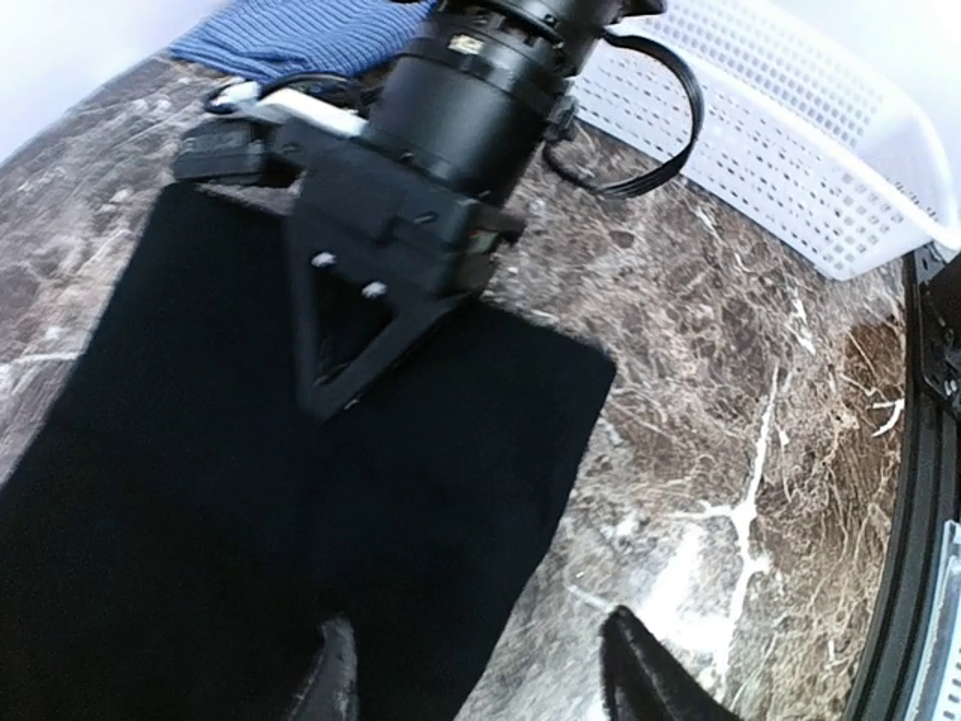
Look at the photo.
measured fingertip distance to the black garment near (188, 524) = 159 mm
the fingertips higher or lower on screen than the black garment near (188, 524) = lower
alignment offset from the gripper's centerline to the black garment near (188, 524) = left: 123 mm, down: 55 mm
